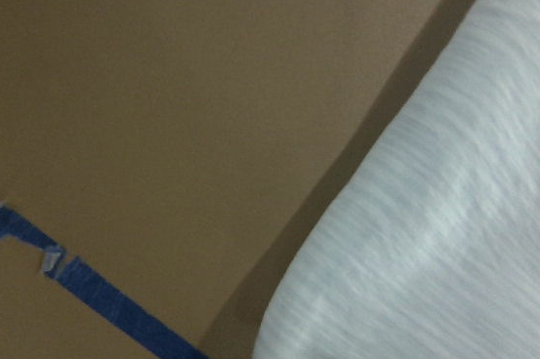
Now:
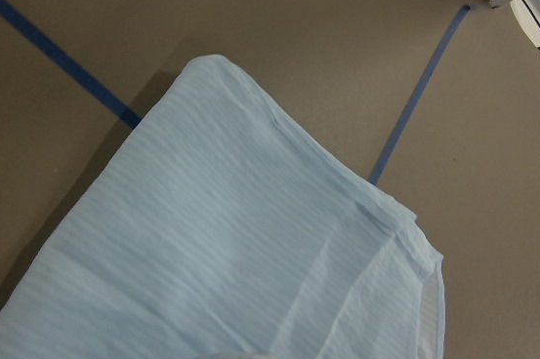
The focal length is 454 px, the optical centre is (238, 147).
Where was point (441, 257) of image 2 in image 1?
out of view
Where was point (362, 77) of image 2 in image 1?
out of view
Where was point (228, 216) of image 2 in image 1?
out of view
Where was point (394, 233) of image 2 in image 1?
out of view
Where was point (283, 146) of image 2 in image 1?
out of view
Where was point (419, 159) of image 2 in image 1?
out of view
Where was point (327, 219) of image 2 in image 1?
out of view
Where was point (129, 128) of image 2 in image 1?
out of view
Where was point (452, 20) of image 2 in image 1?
out of view
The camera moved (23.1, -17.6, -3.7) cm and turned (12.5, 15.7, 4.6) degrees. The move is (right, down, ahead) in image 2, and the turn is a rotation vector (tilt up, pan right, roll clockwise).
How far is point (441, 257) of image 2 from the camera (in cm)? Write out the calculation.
Match in image 1: out of view, so can't triangulate
Depth by eye ≈ 42.8 cm
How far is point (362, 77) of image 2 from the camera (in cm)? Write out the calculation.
Match in image 1: out of view, so can't triangulate
Depth by eye ≈ 42.0 cm
